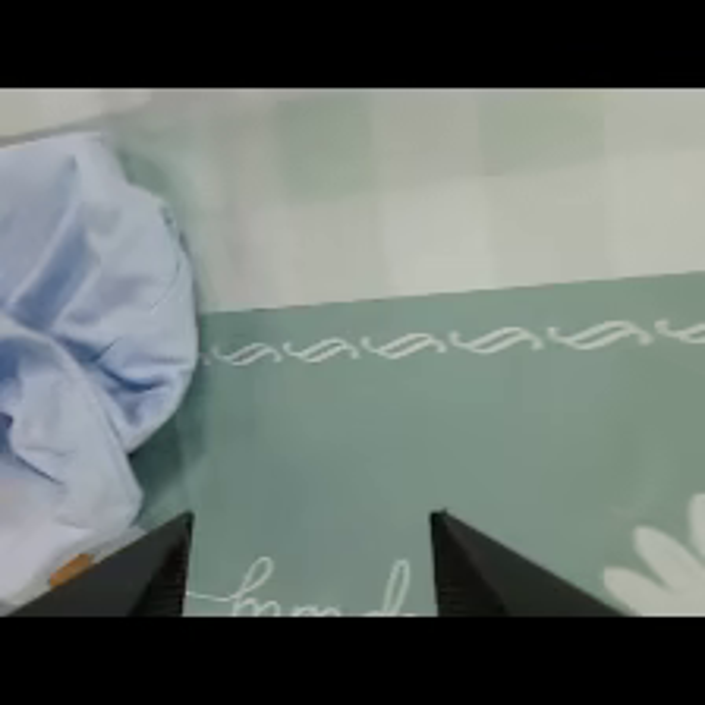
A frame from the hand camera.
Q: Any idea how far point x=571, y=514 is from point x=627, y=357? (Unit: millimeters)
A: I get 62mm.
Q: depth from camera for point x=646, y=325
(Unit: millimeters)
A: Approximately 249mm.
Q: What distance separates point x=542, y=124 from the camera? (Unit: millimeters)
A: Estimated at 252mm.
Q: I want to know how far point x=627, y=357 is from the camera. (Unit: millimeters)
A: Maybe 253mm.
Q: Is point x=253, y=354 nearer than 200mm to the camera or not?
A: no
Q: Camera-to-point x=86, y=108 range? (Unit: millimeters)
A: It's roughly 324mm from the lens.
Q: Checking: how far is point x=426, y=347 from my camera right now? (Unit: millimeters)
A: 283mm or so.
